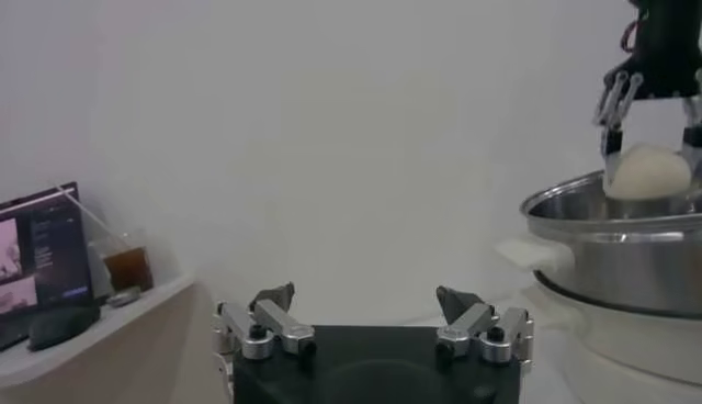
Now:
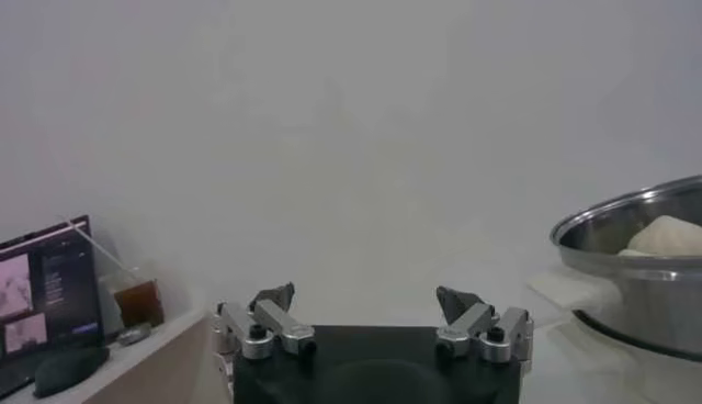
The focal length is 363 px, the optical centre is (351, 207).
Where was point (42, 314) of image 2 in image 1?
[31, 278]
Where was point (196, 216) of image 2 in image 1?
[185, 186]
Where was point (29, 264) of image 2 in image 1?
[17, 228]
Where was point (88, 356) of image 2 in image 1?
[80, 313]
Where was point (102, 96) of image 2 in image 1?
[90, 61]
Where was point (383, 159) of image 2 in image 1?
[369, 134]
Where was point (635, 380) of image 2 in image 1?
[582, 333]
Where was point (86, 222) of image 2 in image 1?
[74, 188]
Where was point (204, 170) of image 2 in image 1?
[193, 140]
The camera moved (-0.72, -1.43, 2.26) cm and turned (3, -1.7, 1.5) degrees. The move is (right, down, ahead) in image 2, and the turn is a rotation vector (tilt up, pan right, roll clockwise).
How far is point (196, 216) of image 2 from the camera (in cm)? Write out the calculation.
Match in image 1: (185, 186)
Lens distortion: small
Corrected for the turn = (185, 186) rotated by (-3, 1.7, -1.5) degrees = (198, 209)
Disparity in y = 209 - 216 = -7 px, too small to triangulate
Depth by eye ≈ 69.0 cm
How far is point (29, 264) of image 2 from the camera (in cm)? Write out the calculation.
Match in image 1: (17, 228)
Lens distortion: small
Corrected for the turn = (17, 228) rotated by (-3, 1.7, -1.5) degrees = (36, 255)
Disparity in y = 255 - 264 = -9 px, too small to triangulate
Depth by eye ≈ 71.6 cm
